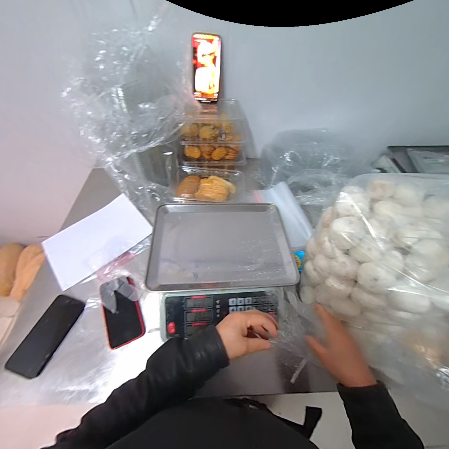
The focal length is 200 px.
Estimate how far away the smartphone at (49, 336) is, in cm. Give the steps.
Edges: (73, 297), (18, 375)
Actual span across the line of sight ≈ 21.6 cm
Span in the image = √((73 - 18)² + (375 - 297)²) = 95 px
Distance from the camera = focal length · actual span / span in the image = 200 · 21.6 / 95 = 45.5 cm
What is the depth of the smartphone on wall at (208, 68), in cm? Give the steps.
Edges: (206, 33), (206, 103)
Actual span across the line of sight ≈ 20.7 cm
Span in the image = 103 - 33 = 70 px
Distance from the camera = focal length · actual span / span in the image = 200 · 20.7 / 70 = 59.1 cm
